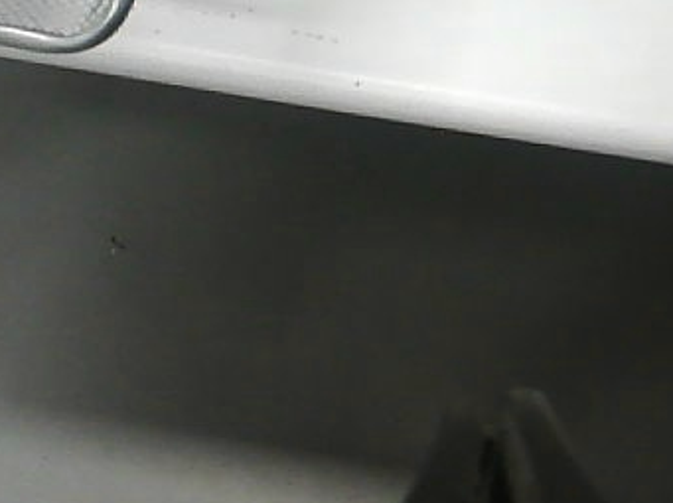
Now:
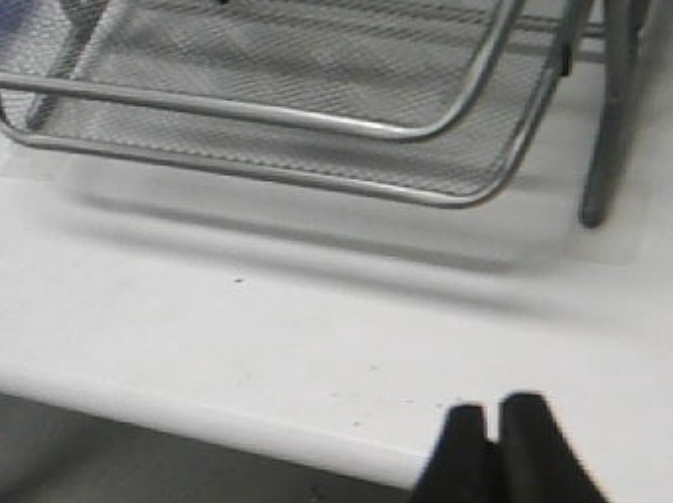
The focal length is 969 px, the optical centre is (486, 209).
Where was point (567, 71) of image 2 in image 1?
out of view
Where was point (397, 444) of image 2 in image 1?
[195, 46]
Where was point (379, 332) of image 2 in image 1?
out of view
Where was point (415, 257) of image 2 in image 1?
out of view
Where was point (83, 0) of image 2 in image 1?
out of view
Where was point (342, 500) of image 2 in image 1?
[143, 247]
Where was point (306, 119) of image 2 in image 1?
out of view
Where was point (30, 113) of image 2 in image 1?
out of view
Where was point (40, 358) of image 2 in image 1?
out of view
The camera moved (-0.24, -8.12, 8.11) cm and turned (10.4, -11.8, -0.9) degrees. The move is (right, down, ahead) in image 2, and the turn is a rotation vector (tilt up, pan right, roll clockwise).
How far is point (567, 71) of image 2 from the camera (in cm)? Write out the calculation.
Same point in image 1: out of view, so can't triangulate
Depth by eye ≈ 35.3 cm
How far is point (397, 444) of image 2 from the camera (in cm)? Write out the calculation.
Same point in image 1: (195, 46)
Lens distortion: small
Without the rotation = (195, 46) rotated by (-10.4, 11.8, 0.9) degrees = (407, 224)
Disparity in y = 224 - 444 = -220 px
Pixels from centre = 224 - 209 = 15 px
Depth = (focal length × move down - pixels from centre × move ahead) / disparity = (969 × (-8.12) - 15 × 8.11) / (-220) = (-7868.28 - 121.65) / (-220) = -7989.93 / (-220) = 36.3 cm
